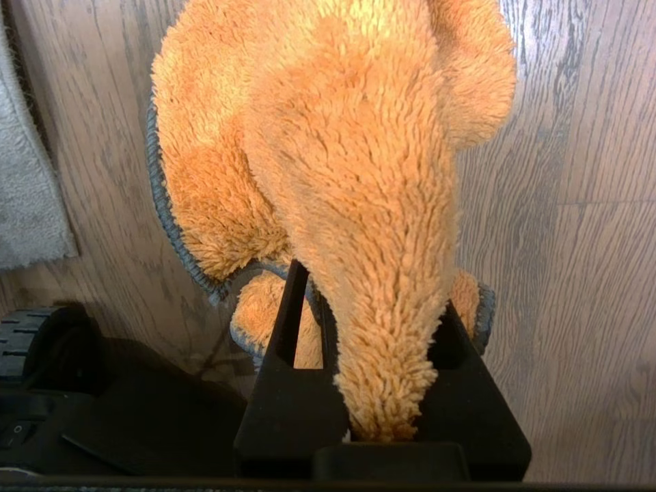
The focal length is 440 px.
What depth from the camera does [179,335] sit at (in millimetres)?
539

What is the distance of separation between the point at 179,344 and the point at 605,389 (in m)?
0.57

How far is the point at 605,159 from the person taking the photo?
1.480 feet

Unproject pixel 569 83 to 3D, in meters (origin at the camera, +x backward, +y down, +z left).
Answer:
(-0.419, -0.157, -0.232)

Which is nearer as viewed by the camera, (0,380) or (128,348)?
(0,380)

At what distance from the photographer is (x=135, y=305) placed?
20.57 inches

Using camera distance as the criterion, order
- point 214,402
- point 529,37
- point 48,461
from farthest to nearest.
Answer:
point 214,402, point 529,37, point 48,461

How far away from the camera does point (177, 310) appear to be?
0.52 meters

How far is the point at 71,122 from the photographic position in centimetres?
43.4

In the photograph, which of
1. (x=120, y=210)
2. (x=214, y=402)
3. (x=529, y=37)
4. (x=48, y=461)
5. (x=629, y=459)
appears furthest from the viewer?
(x=629, y=459)

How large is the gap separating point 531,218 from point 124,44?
45.3cm

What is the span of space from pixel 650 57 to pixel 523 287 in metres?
0.26

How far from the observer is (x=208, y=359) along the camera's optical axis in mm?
552

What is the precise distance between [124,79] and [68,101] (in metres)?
0.06

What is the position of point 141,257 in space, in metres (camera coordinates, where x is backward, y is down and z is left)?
(-0.496, 0.013, 0.220)

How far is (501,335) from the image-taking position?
0.54 meters

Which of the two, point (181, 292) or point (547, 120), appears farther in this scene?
point (181, 292)

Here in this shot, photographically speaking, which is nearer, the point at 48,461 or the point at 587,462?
the point at 48,461

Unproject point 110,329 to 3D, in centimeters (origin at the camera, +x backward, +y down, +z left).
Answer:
(-53.8, 10.6, 27.8)

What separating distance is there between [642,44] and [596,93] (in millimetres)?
55

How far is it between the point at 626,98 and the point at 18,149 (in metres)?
0.61

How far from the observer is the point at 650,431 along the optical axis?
61.2 cm

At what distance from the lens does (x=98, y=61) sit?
41.0 cm
